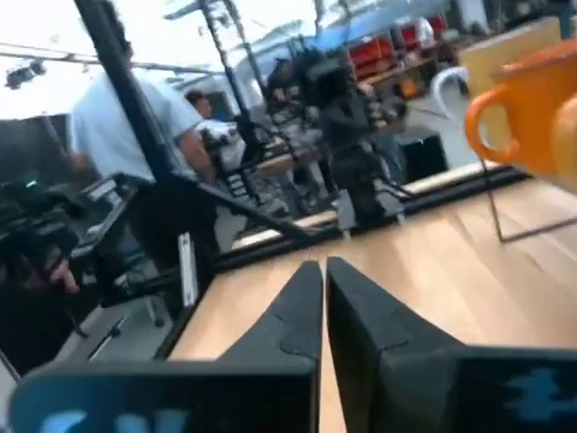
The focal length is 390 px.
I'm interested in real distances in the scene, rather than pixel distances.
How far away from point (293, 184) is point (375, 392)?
2.075 metres

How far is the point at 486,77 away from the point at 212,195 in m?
0.536

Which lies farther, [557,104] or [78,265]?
[78,265]

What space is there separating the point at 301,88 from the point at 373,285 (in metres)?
0.565

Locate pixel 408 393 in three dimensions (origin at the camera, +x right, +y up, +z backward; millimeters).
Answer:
(16, -24, -53)

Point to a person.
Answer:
[107,130]

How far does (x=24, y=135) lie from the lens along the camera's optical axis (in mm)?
2612

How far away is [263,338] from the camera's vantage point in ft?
0.206

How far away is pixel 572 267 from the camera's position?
17.67 inches

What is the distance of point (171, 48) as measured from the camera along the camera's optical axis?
400.6 centimetres

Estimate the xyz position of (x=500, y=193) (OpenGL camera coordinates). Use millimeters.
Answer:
(382, 42, -704)

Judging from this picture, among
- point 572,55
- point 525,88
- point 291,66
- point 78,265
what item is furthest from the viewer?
point 78,265

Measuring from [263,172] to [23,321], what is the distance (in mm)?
1717

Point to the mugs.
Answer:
(554, 105)

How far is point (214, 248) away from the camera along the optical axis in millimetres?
836

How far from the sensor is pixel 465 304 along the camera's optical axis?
0.453 meters

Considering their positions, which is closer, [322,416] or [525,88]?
[525,88]

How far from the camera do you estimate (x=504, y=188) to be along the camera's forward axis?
72.1cm

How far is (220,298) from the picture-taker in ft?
2.306
